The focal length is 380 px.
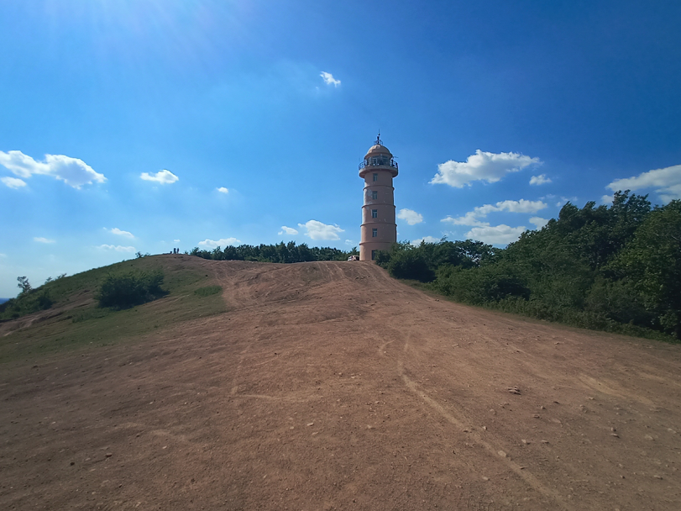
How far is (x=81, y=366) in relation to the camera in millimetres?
9974

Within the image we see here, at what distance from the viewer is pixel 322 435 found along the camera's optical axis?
17.8 ft

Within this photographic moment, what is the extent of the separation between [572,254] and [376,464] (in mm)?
16988

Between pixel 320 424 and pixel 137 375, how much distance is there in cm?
549

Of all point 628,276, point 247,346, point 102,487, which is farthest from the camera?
point 628,276

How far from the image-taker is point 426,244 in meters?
25.7

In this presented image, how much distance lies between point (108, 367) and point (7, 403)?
220cm

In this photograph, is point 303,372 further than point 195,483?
Yes

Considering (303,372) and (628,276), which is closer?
(303,372)

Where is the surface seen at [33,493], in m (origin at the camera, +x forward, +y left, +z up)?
(4.27, 3.69, -2.86)

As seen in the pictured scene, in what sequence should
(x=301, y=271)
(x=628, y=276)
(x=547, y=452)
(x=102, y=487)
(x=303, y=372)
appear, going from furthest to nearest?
(x=301, y=271)
(x=628, y=276)
(x=303, y=372)
(x=547, y=452)
(x=102, y=487)

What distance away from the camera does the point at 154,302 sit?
19.0 metres

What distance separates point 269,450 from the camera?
16.6 feet

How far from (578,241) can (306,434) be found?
1793cm

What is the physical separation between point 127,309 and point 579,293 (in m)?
19.6

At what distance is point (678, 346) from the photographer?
10924mm

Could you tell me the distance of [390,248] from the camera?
31.0 meters

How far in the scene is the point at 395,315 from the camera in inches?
560

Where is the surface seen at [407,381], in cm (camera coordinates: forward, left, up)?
(774, -130, -251)

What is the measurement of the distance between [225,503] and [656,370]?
30.3 feet

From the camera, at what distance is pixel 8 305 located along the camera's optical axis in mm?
22122

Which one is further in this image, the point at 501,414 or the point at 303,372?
the point at 303,372

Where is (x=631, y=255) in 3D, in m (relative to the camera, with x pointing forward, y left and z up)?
(13.69, -9.70, -0.02)
